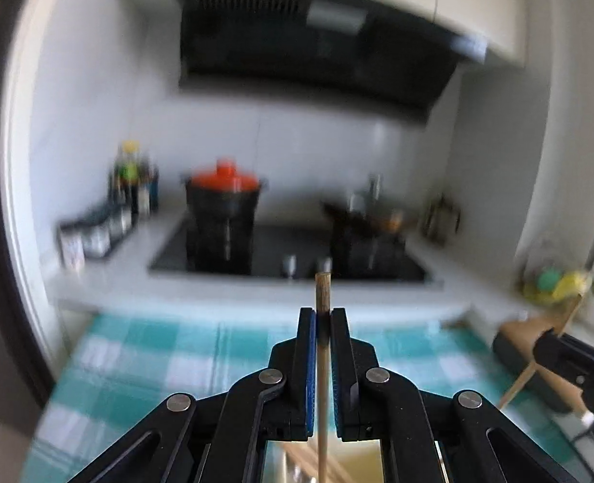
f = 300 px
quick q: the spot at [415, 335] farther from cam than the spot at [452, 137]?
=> No
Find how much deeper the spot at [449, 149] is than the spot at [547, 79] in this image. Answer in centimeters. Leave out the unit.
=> 53.9
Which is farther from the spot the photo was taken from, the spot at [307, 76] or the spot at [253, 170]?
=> spot at [253, 170]
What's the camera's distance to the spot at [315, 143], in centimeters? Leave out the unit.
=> 103.2
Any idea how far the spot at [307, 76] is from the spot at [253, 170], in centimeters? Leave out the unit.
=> 37.7
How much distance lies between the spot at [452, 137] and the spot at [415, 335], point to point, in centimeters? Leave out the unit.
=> 87.8
